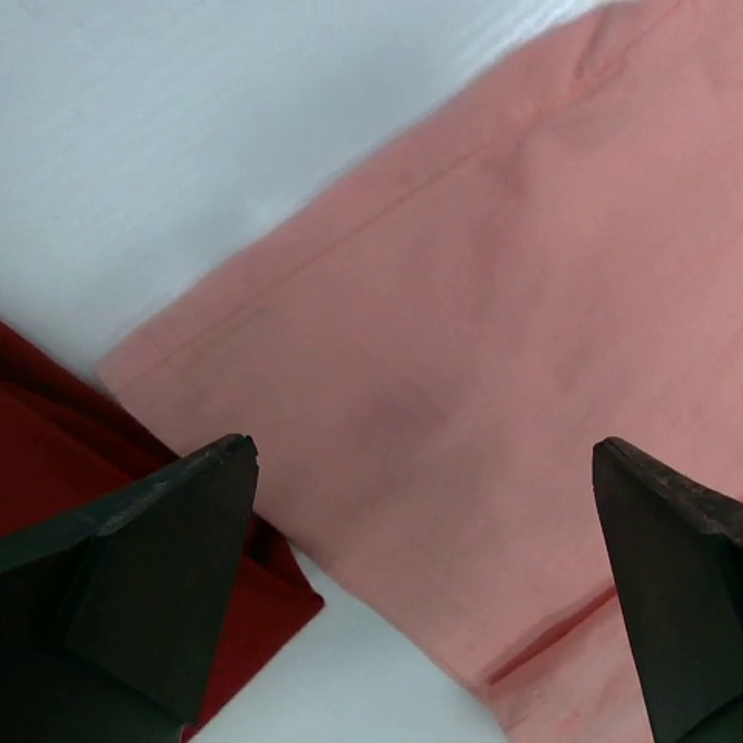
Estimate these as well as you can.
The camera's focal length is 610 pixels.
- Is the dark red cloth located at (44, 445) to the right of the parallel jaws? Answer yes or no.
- No.
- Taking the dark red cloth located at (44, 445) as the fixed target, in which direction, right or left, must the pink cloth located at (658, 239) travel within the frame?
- Left.
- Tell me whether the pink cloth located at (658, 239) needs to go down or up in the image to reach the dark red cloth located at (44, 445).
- Down.
